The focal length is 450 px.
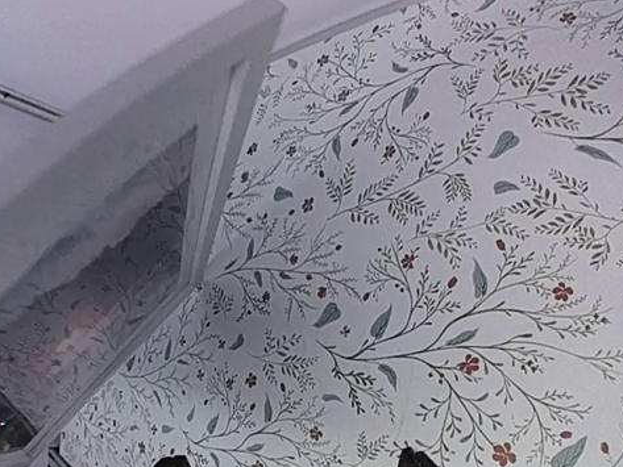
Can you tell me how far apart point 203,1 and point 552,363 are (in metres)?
0.57

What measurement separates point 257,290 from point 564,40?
40.8 centimetres

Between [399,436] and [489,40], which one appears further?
[489,40]

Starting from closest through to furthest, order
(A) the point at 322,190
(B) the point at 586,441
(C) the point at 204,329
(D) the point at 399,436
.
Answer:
(B) the point at 586,441 < (D) the point at 399,436 < (A) the point at 322,190 < (C) the point at 204,329

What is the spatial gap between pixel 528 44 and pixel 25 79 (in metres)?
0.87

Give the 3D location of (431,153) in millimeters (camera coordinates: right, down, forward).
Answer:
(110, -74, 400)

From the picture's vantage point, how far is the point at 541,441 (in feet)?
0.88

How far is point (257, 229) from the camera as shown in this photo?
52.7cm

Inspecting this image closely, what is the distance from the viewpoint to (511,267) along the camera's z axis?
1.062 feet

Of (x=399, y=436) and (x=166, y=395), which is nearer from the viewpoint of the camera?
(x=399, y=436)

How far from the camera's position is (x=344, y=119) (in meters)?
0.48

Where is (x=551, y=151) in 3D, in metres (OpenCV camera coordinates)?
(0.194, -0.066, 0.324)

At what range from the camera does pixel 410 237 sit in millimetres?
392

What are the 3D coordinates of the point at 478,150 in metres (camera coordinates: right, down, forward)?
(0.146, -0.072, 0.369)

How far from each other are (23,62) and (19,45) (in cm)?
6.3

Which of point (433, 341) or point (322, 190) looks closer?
point (433, 341)

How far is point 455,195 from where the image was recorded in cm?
37.4

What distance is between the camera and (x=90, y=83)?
75.5 centimetres

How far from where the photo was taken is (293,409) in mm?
419

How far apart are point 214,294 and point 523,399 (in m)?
0.38

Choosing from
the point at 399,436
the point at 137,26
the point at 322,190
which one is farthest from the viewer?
the point at 137,26

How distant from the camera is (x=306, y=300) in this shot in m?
0.45

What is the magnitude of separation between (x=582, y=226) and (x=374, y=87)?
26.6 centimetres
